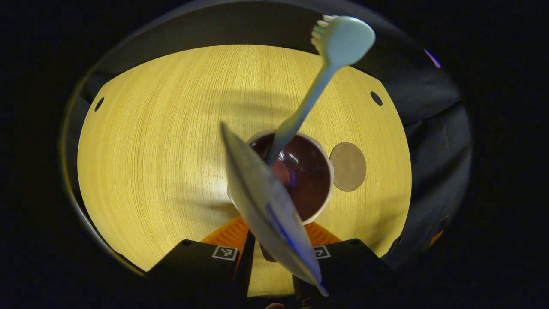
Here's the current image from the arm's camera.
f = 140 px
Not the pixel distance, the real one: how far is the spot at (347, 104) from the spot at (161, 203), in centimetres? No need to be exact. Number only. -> 50
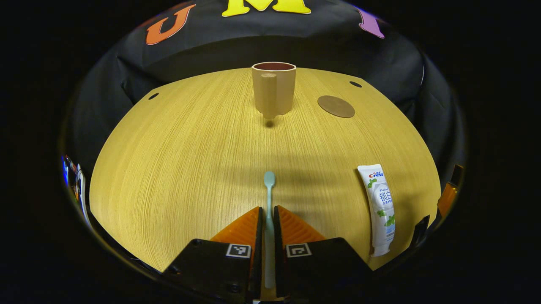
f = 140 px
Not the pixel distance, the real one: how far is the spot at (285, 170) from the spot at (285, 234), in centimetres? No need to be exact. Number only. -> 9
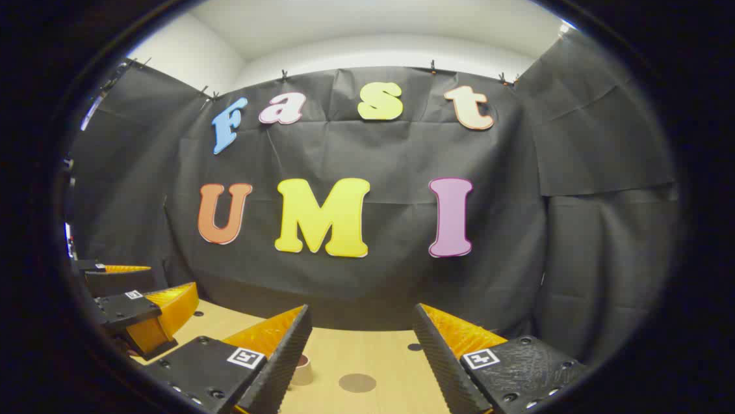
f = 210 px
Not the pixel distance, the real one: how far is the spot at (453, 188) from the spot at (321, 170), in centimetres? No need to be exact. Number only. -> 51
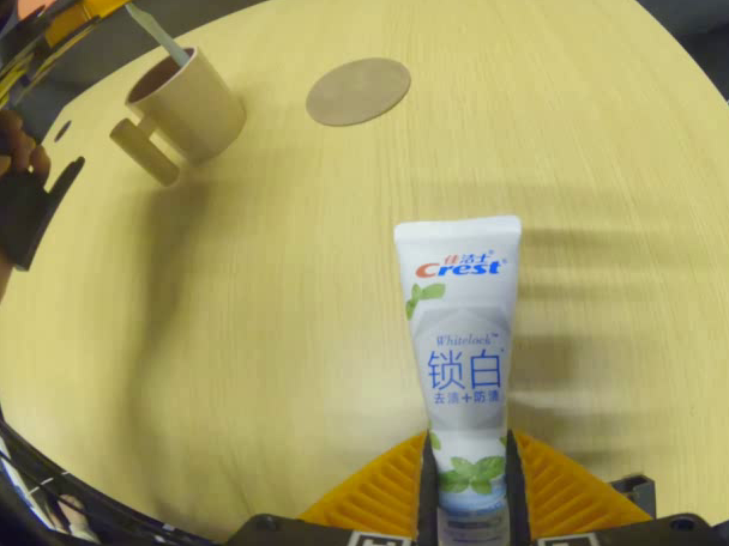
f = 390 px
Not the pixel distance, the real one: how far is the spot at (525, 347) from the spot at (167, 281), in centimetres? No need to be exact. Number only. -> 27
